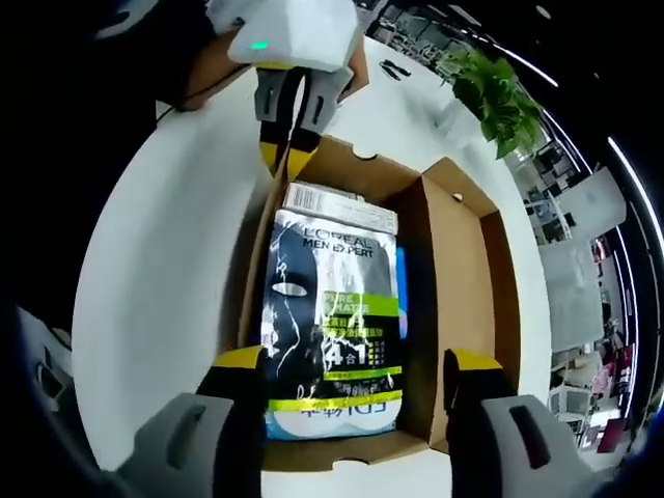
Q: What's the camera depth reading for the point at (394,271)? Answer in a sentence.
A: The distance between the lens and the point at (394,271) is 21.0 cm.
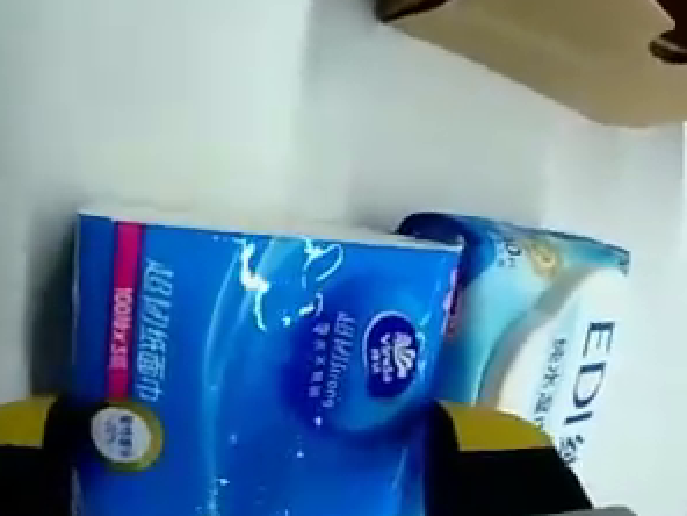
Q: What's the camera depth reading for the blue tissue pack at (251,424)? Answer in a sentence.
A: The distance between the lens and the blue tissue pack at (251,424) is 10.4 cm.
